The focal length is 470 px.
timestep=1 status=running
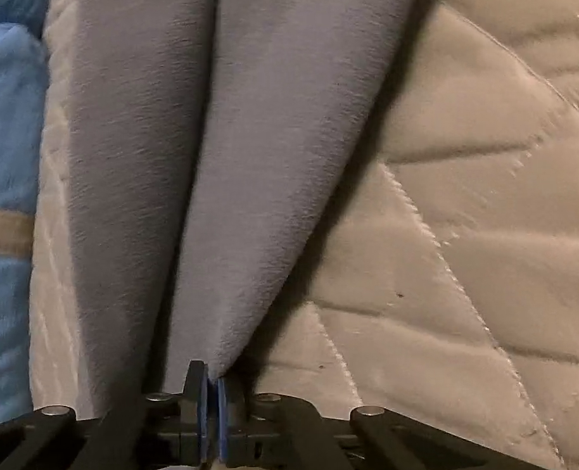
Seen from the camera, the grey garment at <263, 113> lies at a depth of 13.8 centimeters.
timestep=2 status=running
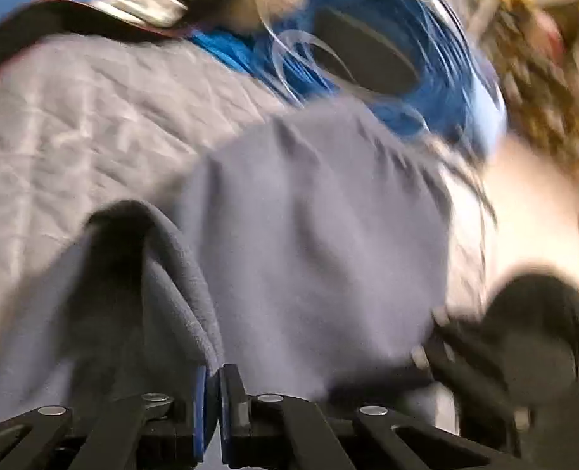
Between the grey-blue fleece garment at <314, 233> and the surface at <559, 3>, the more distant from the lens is the surface at <559, 3>.
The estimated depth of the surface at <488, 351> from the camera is 22.0 centimeters.
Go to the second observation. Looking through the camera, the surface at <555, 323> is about 22.1 centimeters away.
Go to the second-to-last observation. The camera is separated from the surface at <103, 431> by 7.8 centimeters.
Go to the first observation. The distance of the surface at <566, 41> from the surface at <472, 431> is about 8.4 centimeters.
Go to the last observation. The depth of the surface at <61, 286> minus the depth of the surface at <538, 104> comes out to -238.2 centimeters.
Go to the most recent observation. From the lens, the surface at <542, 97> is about 259.3 centimeters away.
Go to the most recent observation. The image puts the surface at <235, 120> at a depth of 44.8 centimeters.
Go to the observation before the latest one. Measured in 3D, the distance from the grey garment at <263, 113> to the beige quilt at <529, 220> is 8.3 centimeters.
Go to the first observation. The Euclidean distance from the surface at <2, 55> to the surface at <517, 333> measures 43.4 centimeters.
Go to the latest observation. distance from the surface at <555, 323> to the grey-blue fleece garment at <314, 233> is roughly 16.1 centimeters
